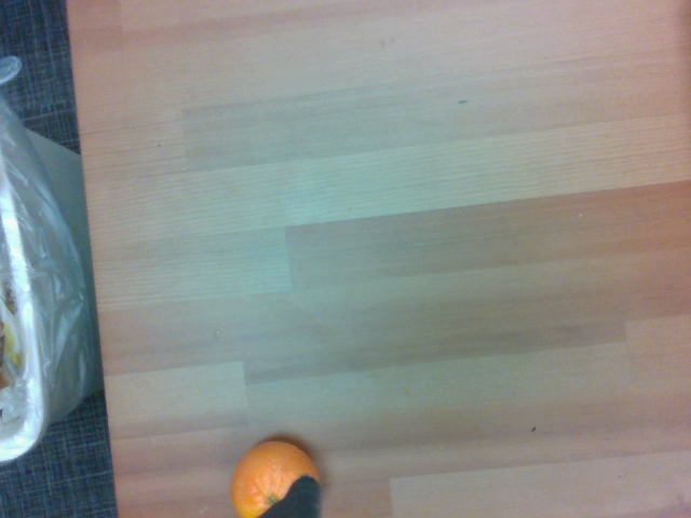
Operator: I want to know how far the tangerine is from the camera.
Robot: About 36 centimeters
